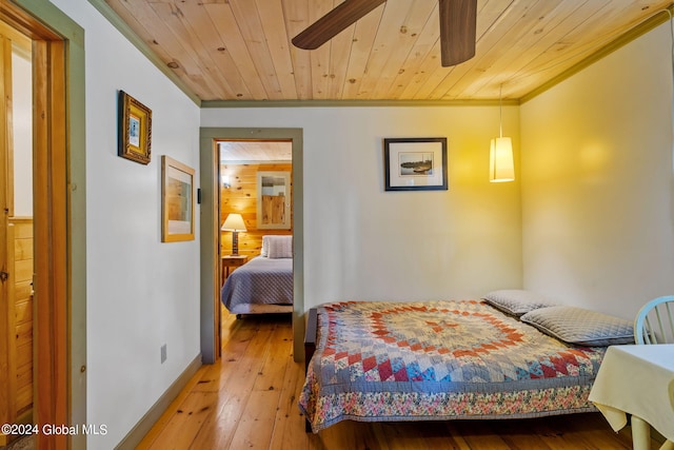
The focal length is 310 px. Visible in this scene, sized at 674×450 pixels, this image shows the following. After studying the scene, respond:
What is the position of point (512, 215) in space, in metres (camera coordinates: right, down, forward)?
(1.60, -0.09, 2.88)

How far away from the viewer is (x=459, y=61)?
1.43m

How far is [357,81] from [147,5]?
4.60 ft

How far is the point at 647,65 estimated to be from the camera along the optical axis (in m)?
1.73

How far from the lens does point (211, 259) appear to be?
273 cm

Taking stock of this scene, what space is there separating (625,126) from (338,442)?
247 cm

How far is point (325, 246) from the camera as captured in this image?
281 cm

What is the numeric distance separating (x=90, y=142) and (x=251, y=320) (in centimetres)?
297

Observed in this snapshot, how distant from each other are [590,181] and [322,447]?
7.77 feet

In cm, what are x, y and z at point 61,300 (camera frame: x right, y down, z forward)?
(-110, 30, 126)

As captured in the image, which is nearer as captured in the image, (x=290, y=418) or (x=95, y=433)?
(x=95, y=433)

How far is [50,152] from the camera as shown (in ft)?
4.12

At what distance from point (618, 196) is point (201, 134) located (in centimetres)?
309

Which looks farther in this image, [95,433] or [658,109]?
[658,109]

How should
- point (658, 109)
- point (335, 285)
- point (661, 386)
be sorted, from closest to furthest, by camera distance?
point (661, 386) → point (658, 109) → point (335, 285)

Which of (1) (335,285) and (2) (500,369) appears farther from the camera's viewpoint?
(1) (335,285)

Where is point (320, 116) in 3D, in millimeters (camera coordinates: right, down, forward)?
(-146, -973, 2824)

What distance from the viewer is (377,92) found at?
8.66 ft

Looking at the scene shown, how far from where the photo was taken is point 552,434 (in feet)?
5.85

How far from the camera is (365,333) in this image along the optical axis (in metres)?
2.02

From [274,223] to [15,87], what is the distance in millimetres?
3978

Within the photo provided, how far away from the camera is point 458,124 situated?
2850mm

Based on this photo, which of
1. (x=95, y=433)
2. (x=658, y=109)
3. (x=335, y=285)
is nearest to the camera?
(x=95, y=433)
